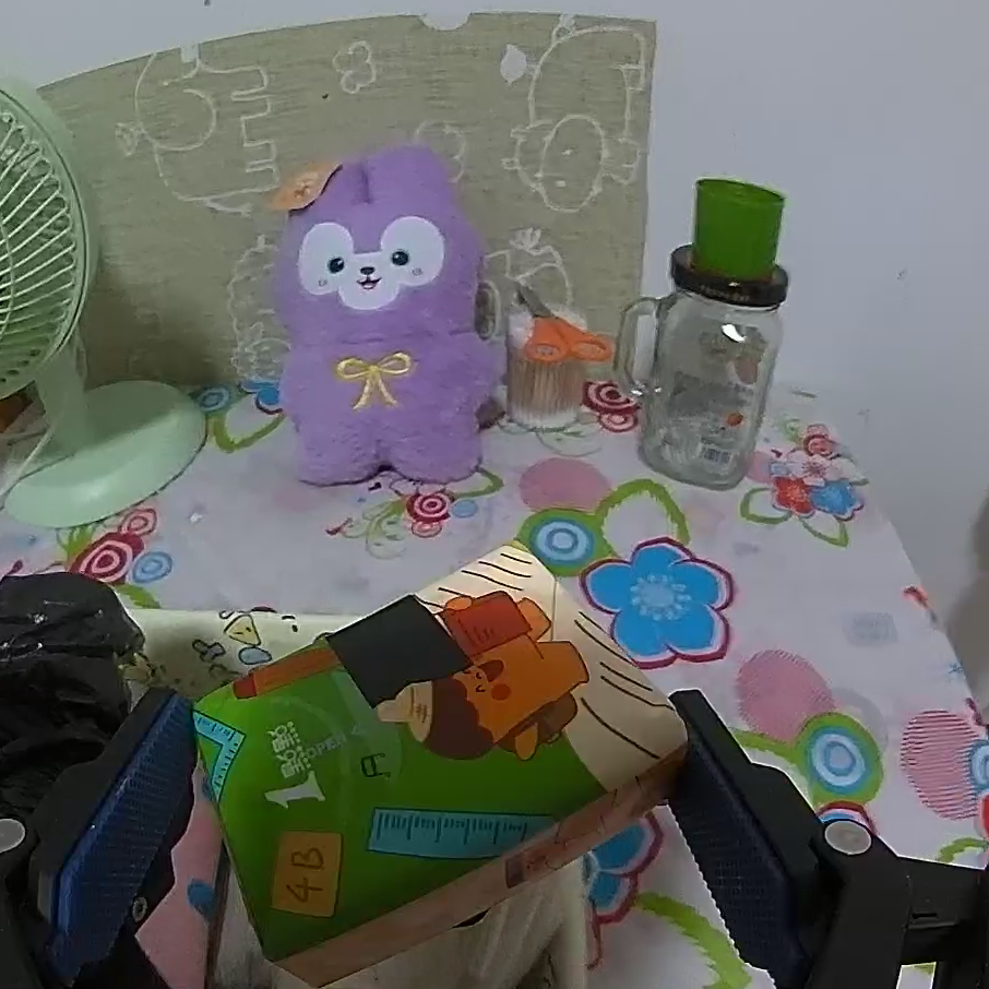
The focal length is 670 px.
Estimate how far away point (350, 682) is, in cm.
10.8
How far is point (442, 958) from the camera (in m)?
0.137
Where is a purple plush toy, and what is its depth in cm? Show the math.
Location: (390, 373)
Endpoints: (284, 323), (474, 310)
Apparent size = sqrt((474 - 284)^2 + (323 - 310)^2) = 190 px
Real size: about 12.0 cm
Depth = focal length * real size / apparent size = 670 * 12.0 / 190 = 42.3 cm
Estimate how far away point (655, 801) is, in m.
0.099
